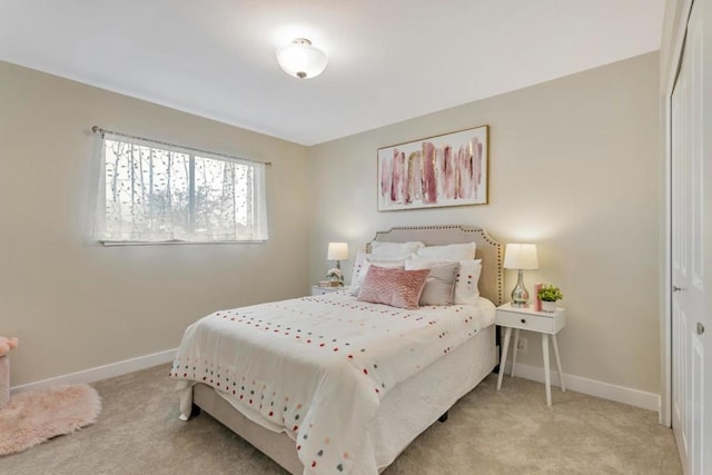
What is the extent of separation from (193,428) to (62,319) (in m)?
1.59

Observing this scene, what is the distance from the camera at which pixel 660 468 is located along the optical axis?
5.80 feet

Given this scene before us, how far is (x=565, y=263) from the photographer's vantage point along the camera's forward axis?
108 inches

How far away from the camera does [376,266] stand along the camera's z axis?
9.93ft

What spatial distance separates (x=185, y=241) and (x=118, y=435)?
1.85 m

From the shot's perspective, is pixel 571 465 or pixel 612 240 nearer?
pixel 571 465

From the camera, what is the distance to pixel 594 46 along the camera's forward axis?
2334 mm

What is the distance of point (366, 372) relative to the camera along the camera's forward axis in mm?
1576

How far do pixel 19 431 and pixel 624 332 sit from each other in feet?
13.3

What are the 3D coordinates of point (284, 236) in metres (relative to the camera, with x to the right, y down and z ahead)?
(-0.95, -0.01, 4.48)

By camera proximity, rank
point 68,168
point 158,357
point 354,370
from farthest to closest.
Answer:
point 158,357, point 68,168, point 354,370

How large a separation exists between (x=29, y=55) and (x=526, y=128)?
3.91 metres

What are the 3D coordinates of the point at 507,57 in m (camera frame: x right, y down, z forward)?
(1.11, -1.31, 2.46)

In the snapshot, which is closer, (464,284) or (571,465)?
(571,465)

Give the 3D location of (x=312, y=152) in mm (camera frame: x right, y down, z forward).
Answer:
(-619, -1191, 4762)

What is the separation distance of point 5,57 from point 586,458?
4.65 metres

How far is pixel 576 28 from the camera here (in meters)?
2.14

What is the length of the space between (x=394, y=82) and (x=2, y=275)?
3365 millimetres

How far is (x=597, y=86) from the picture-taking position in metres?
2.61

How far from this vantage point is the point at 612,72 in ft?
8.36

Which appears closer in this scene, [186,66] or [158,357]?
[186,66]

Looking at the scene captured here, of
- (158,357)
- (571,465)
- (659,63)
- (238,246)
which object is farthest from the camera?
(238,246)

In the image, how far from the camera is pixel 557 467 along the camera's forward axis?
5.86 feet
